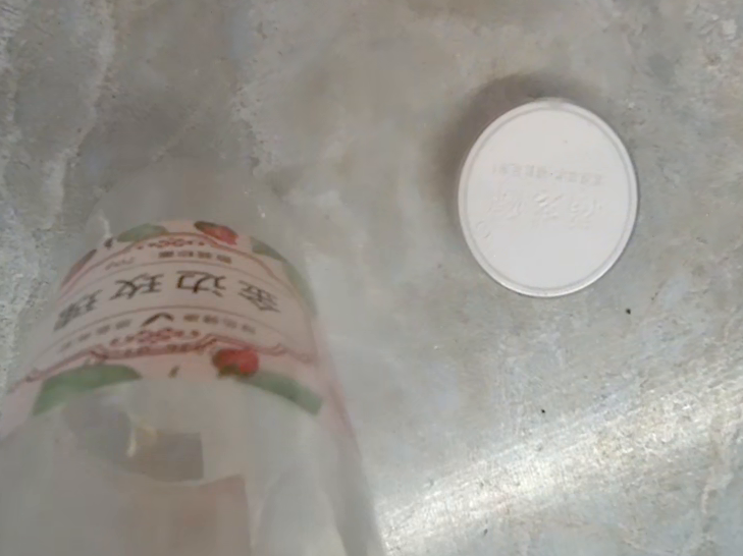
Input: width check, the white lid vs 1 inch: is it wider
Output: Yes.
